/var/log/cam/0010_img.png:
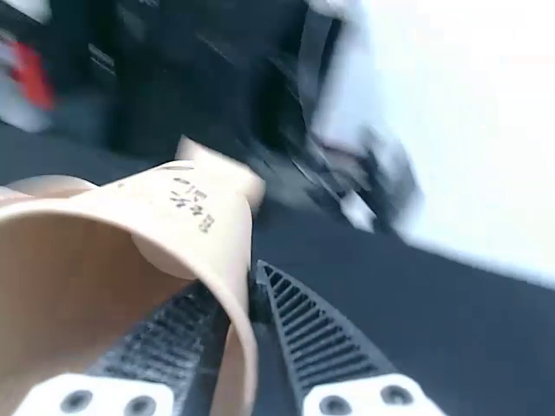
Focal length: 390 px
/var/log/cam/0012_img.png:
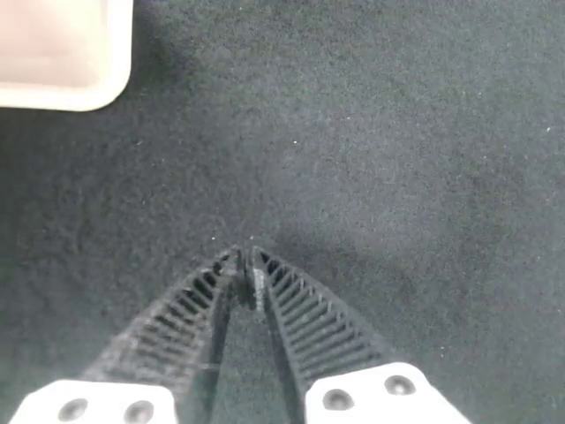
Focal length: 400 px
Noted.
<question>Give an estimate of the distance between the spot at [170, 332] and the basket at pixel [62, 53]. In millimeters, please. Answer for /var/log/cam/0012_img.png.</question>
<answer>roughly 95 mm</answer>
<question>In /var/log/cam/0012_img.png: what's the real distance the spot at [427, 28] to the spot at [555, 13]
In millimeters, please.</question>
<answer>roughly 70 mm</answer>
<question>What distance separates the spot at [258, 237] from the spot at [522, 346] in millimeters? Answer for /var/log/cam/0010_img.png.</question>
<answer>roughly 321 mm</answer>
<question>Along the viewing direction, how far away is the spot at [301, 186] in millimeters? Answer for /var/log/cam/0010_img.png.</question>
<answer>roughly 1317 mm</answer>
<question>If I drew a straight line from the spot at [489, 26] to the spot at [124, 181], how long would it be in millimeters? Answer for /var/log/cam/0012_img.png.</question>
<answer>roughly 177 mm</answer>
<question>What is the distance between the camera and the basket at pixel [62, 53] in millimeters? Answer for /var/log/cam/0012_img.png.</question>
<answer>roughly 127 mm</answer>
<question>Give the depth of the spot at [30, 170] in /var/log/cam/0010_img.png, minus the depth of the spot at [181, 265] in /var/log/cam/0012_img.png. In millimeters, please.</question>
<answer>317 mm</answer>
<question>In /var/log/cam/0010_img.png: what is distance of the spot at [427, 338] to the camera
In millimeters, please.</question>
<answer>roughly 423 mm</answer>
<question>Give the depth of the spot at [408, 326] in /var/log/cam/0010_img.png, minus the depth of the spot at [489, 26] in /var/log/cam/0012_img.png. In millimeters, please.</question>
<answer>241 mm</answer>
